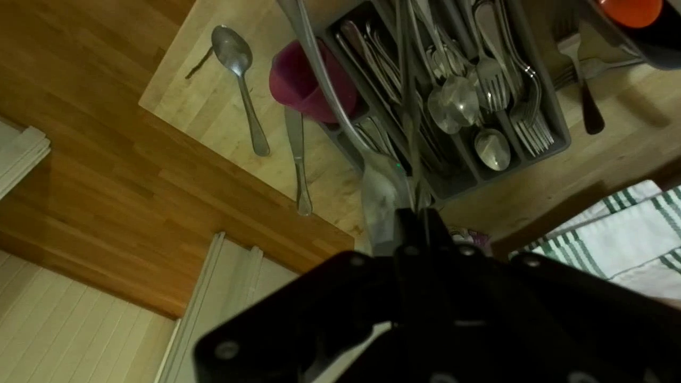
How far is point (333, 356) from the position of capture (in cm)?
11.2

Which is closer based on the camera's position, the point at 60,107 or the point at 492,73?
the point at 492,73

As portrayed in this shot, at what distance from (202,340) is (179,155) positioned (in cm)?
177.9

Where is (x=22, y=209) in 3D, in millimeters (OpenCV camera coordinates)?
(-1635, 85, 1988)

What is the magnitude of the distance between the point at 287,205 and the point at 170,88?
1370 millimetres

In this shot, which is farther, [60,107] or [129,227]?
[129,227]

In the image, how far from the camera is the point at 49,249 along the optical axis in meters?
2.18

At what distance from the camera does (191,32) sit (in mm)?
464

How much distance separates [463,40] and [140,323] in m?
2.60

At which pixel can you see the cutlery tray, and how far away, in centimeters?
[457,186], 56.3 centimeters

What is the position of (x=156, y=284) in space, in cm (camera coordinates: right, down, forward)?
(-112.6, 54.8, 234.6)

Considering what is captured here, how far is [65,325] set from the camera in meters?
2.13

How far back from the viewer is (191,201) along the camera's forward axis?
74.41 inches

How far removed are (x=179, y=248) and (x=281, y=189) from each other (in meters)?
1.72

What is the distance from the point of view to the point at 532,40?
419 mm

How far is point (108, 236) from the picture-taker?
2.09 meters

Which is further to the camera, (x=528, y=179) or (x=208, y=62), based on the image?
(x=528, y=179)

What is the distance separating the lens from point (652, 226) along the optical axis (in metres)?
0.44
